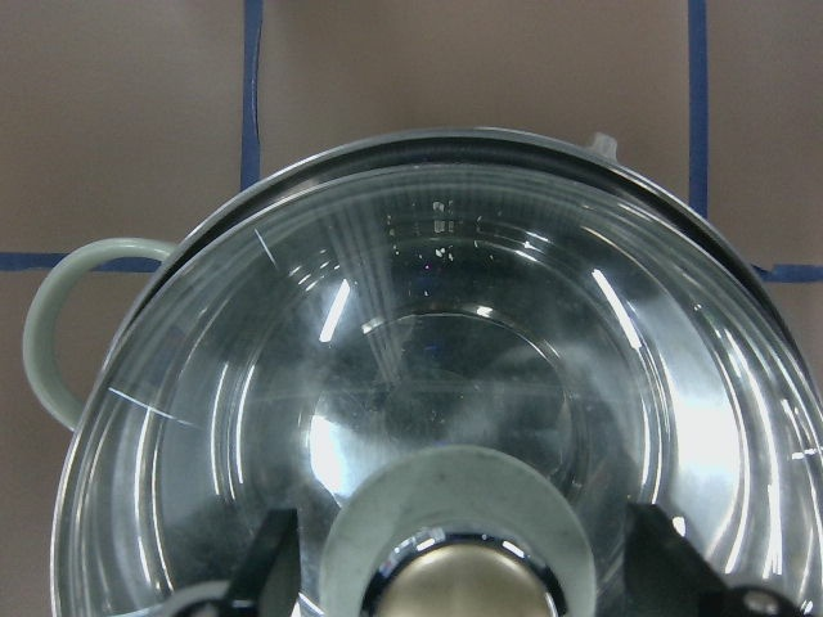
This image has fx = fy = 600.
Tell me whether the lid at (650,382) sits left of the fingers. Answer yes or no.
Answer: No
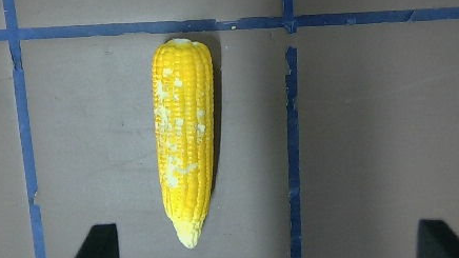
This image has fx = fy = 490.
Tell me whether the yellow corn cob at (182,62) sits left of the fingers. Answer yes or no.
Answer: Yes
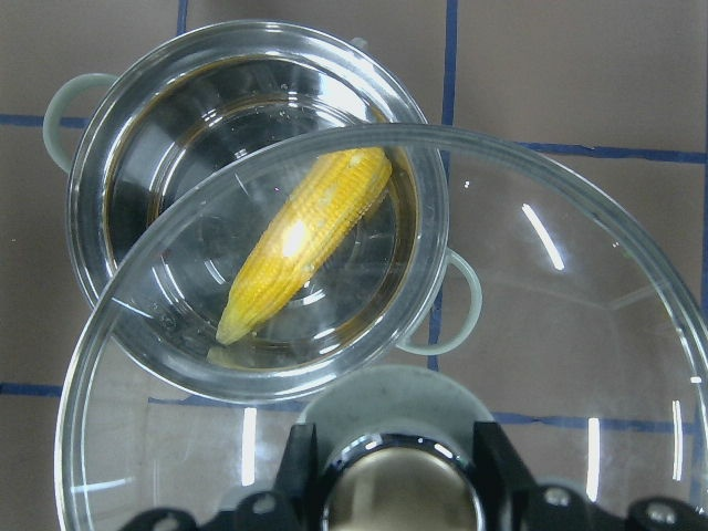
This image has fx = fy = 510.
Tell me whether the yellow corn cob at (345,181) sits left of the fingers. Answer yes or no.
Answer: Yes
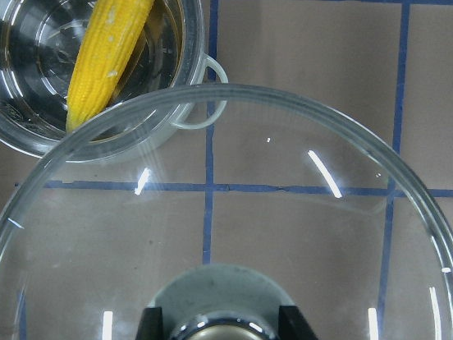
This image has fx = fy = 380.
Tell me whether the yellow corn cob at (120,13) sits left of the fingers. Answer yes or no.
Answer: Yes
